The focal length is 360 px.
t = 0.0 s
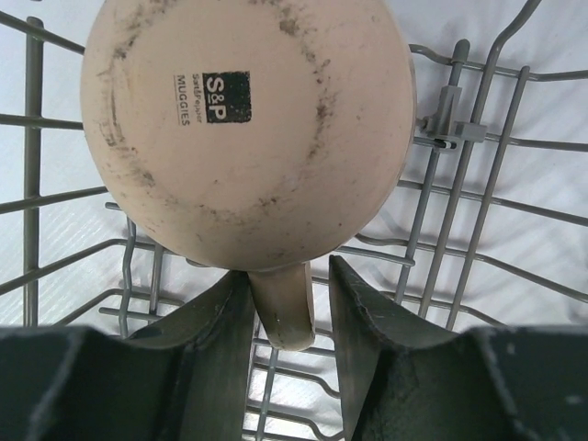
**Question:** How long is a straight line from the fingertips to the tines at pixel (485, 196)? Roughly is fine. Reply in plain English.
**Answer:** The tines at pixel (485, 196) sits 10 cm from the gripper's fingertips.

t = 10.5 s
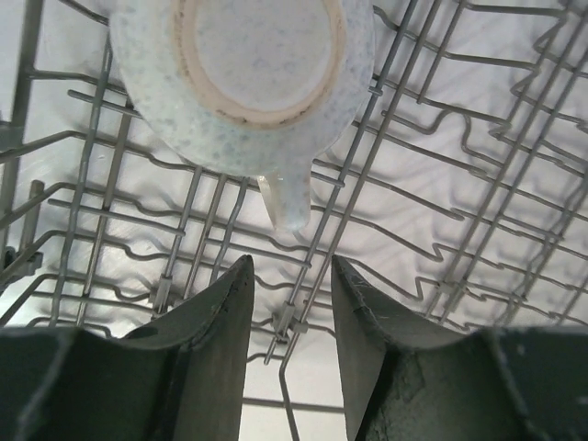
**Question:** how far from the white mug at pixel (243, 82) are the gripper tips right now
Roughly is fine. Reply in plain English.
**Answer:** The white mug at pixel (243, 82) lies roughly 7 cm from the fingertips.

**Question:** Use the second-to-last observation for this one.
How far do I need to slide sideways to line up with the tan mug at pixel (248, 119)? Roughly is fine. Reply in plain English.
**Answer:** The lateral move that lines the hand up with the tan mug at pixel (248, 119) is 1 cm to the left.

